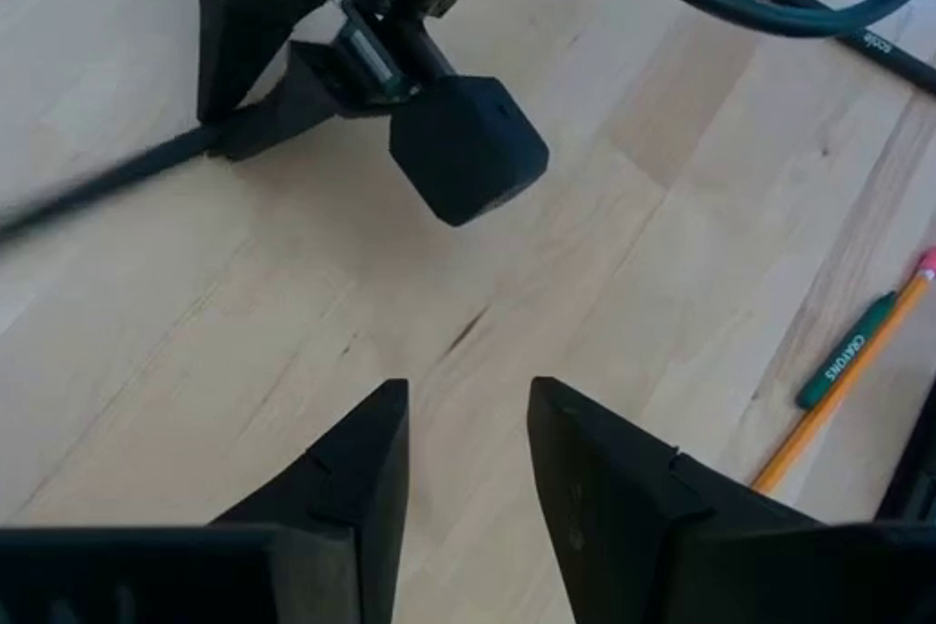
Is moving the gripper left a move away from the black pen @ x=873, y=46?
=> Yes
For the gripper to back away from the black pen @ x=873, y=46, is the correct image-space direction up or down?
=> Down
